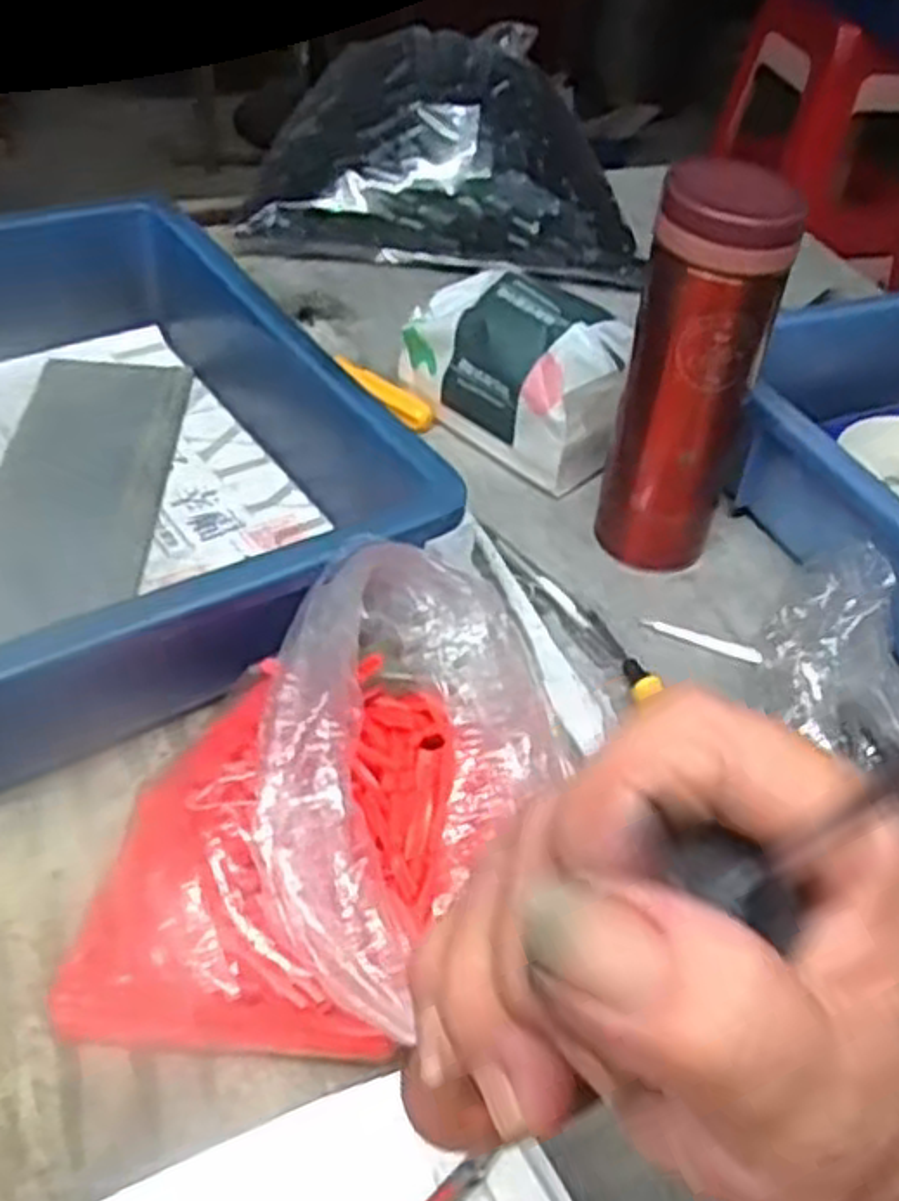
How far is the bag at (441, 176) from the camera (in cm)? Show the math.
Edge pixels: (237, 223), (642, 265)
Physical span ≈ 27.0 cm
Apparent span = √((642 - 237)² + (265 - 223)²) = 407 px
Focal length ≈ 1070 px
Distance from the camera = focal length × physical span / apparent span = 1070 × 27.0 / 407 = 71.0 cm
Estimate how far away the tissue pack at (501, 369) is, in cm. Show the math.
Edge pixels: (412, 312), (614, 435)
Physical span ≈ 12.9 cm
Apparent span = √((614 - 412)² + (435 - 312)²) = 237 px
Distance from the camera = focal length × physical span / apparent span = 1070 × 12.9 / 237 = 58.2 cm
